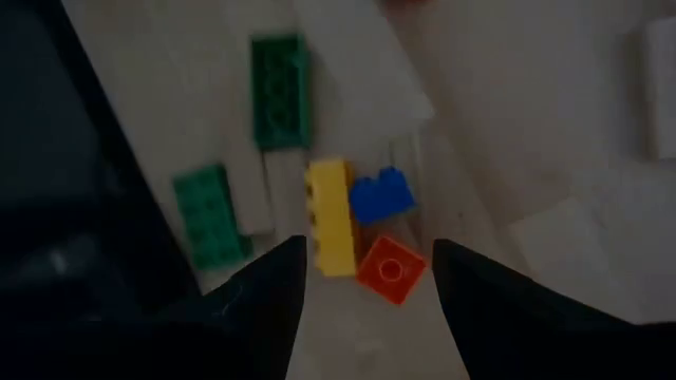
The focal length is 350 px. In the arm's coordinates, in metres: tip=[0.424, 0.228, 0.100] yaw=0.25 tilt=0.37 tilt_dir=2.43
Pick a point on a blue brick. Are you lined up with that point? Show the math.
Blue brick: pixel (380, 195)
Going straight down, the gripper lands at: (391, 217)
Error right in the image ≈ -0.006 m
Error up in the image ≈ 0.012 m
Image right, in the arm's axes = (cos(yaw), sin(yaw)) = (cos(0.25), sin(0.25)) = (0.969, 0.247)
Image up, in the arm's axes = (-sin(yaw), cos(yaw)) = (-0.247, 0.969)
Move = error right × image right + error up × image up = -0.006 × (0.969, 0.247) + 0.012 × (-0.247, 0.969) = (-0.009, 0.010) m
Target = tip + move = (0.424, 0.228) + (-0.009, 0.010) = (0.415, 0.238) m
Length of the move = √((-0.009)² + 0.010²) = 0.013 m
Lined up (within 0.02 m)? 0.013 < 0.02, so yes
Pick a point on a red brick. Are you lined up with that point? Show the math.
Red brick: pixel (391, 267)
Going straight down, the gripper lands at: (391, 217)
Error right in the image ≈ -0.001 m
Error up in the image ≈ -0.030 m
Image right, in the arm's axes = (cos(yaw), sin(yaw)) = (cos(0.25), sin(0.25)) = (0.969, 0.247)
Image up, in the arm's axes = (-sin(yaw), cos(yaw)) = (-0.247, 0.969)
Move = error right × image right + error up × image up = -0.001 × (0.969, 0.247) + (-0.030) × (-0.247, 0.969) = (0.006, -0.029) m
Target = tip + move = (0.424, 0.228) + (0.006, -0.029) = (0.430, 0.199) m
Length of the move = √(0.006² + (-0.029)²) = 0.030 m
Lined up (within 0.02 m)? 0.030 ≥ 0.02, so no
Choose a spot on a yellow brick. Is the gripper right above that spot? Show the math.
Yellow brick: pixel (330, 215)
Going straight down, the gripper lands at: (391, 217)
Error right in the image ≈ -0.034 m
Error up in the image ≈ -0.001 m
Image right, in the arm's axes = (cos(yaw), sin(yaw)) = (cos(0.25), sin(0.25)) = (0.969, 0.247)
Image up, in the arm's axes = (-sin(yaw), cos(yaw)) = (-0.247, 0.969)
Move = error right × image right + error up × image up = -0.034 × (0.969, 0.247) + (-0.001) × (-0.247, 0.969) = (-0.033, -0.009) m
Target = tip + move = (0.424, 0.228) + (-0.033, -0.009) = (0.391, 0.219) m
Length of the move = √((-0.033)² + (-0.009)²) = 0.034 m
Lined up (within 0.02 m)? 0.034 ≥ 0.02, so no
